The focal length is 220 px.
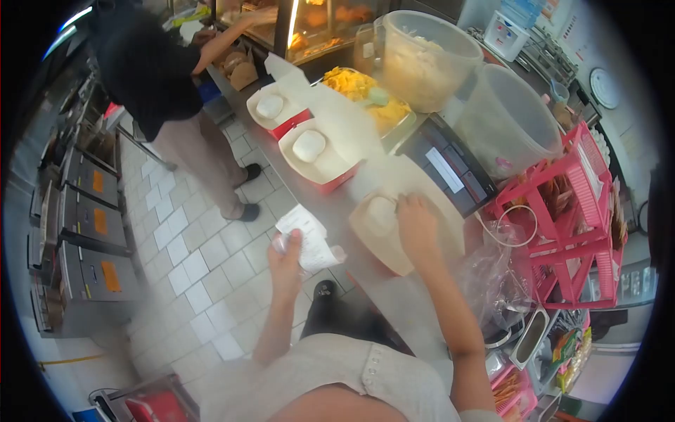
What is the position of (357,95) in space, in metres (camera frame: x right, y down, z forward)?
(0.064, -0.326, 0.512)

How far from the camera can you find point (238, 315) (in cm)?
118.1

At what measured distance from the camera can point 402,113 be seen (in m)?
0.527

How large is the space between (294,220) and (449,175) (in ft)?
1.239

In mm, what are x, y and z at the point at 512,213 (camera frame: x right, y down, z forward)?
(545, -14, 493)

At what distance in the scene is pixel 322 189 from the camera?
1.723 ft

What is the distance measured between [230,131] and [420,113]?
4.499 feet

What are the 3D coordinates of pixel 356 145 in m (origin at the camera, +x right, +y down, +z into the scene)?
(0.051, -0.164, 0.473)

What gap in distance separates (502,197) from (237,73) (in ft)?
2.777

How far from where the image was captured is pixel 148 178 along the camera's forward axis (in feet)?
4.427

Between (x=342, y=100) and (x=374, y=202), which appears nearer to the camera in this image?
(x=342, y=100)

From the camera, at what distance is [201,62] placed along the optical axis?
15.84 inches

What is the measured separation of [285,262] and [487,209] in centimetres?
55.8

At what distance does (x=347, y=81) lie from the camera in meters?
0.519

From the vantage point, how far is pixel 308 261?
341 mm

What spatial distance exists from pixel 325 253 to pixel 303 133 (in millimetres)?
346

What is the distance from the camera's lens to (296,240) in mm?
359

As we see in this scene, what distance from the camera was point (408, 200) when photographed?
364mm

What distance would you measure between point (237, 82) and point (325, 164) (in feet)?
1.452
